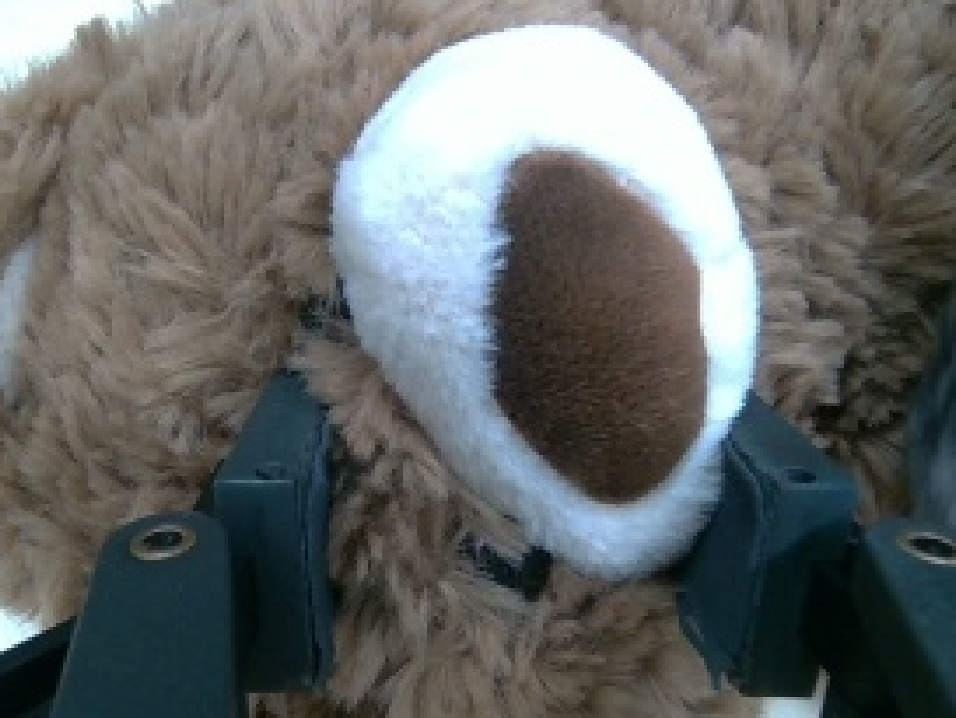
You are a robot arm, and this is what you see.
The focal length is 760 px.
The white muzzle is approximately 47 mm in width.
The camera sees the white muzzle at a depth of 87 mm.
